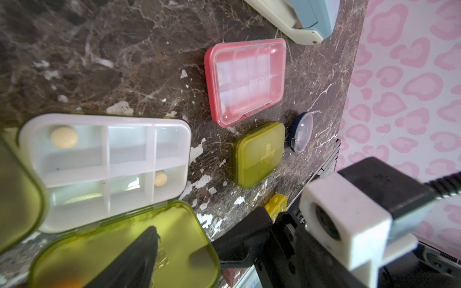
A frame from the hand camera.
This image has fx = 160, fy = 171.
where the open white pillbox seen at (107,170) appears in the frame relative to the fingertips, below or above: above
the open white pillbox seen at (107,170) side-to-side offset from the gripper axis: 0.082 meters left
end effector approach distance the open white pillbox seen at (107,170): 0.030 meters
